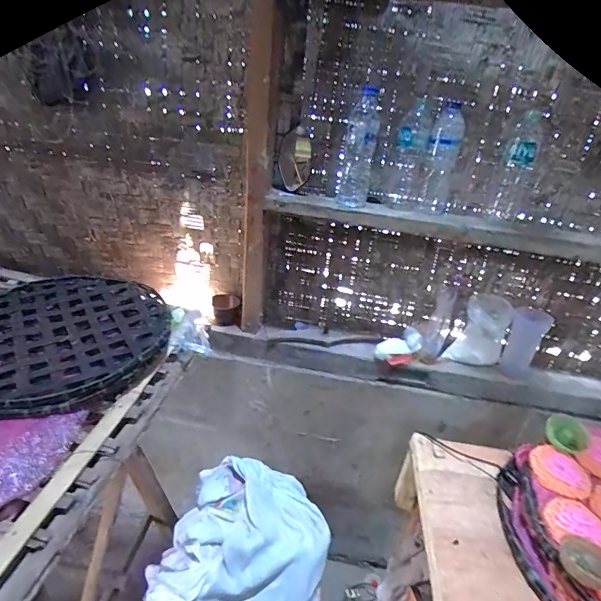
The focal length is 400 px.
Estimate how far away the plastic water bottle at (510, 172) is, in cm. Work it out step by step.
Endpoints: (538, 112), (493, 218)
Real span ≈ 24.8 cm
Span in pixels = sqrt((538 - 493)^2 + (218 - 112)^2) = 115 px
Distance = focal length * real span / span in pixels = 400 * 24.8 / 115 = 86.3 cm
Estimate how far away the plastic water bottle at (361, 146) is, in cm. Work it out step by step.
Endpoints: (367, 85), (347, 206)
Real span ≈ 26.8 cm
Span in pixels = sqrt((367 - 347)^2 + (206 - 85)^2) = 123 px
Distance = focal length * real span / span in pixels = 400 * 26.8 / 123 = 87.2 cm
